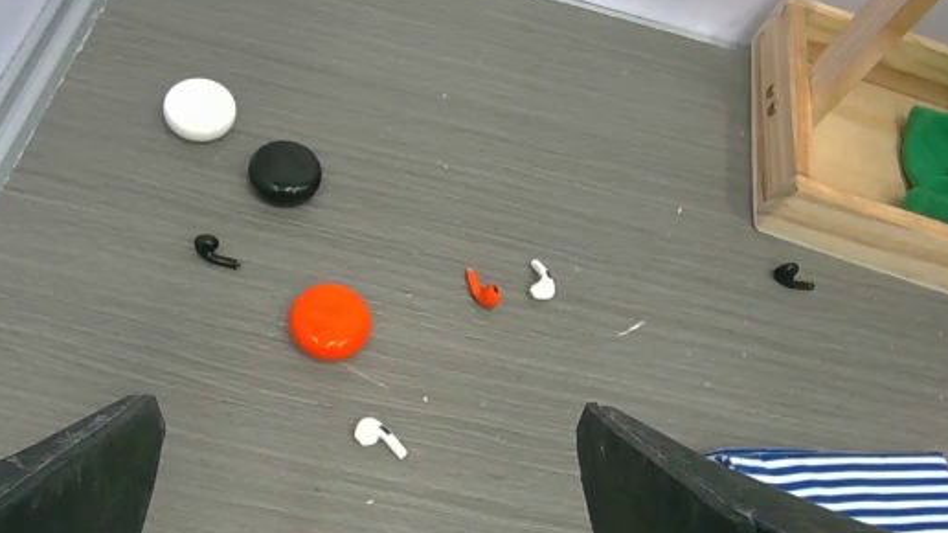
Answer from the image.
* **end effector tip to the tiny black earbud at (206,245) distance:** 327 millimeters
* **the white earbud at (370,429) separation from fingertips:** 268 millimeters
